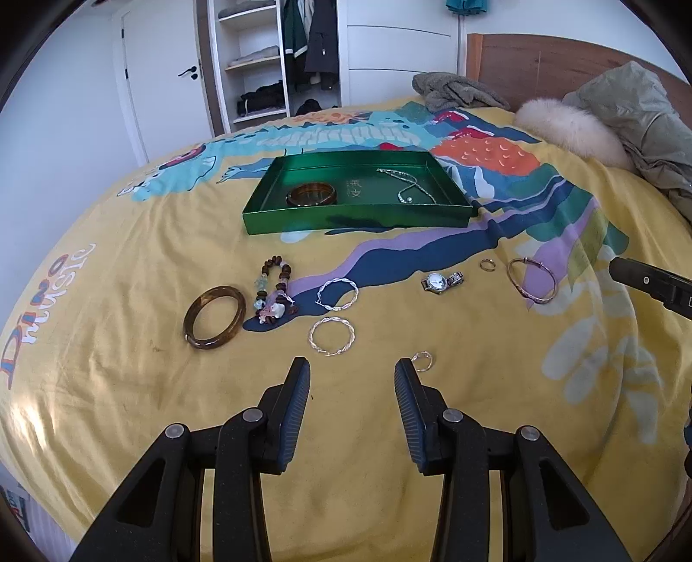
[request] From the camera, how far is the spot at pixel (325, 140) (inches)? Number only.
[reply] 23.1
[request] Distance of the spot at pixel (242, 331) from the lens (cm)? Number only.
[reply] 24.1
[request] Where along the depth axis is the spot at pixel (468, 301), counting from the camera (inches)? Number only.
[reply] 9.9
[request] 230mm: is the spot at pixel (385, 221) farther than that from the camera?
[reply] yes
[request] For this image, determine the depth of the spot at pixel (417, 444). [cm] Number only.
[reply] 6.8
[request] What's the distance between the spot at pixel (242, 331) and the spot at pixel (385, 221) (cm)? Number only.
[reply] 21.4
